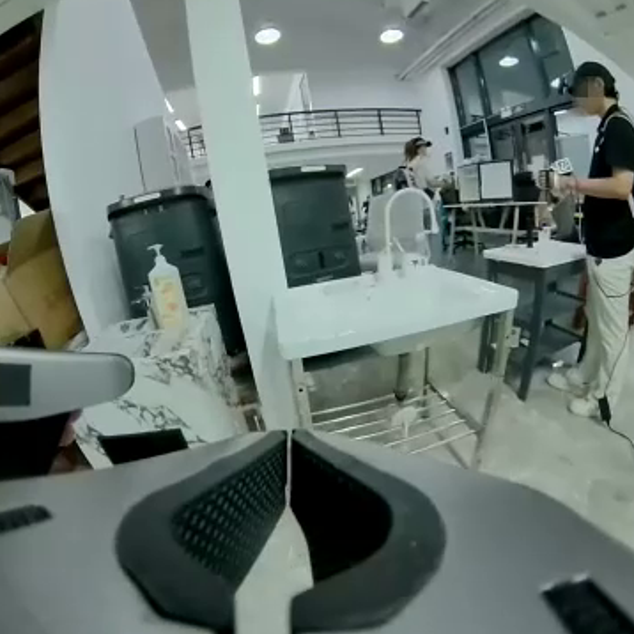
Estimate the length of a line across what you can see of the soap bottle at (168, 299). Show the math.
True span ≈ 31.4 cm
Endpoints: (157, 245), (175, 330)
Span in the image = √((175 − 157)² + (330 − 245)²) = 87 px
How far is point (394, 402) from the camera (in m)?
1.07
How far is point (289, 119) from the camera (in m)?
5.57
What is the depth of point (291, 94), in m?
5.37
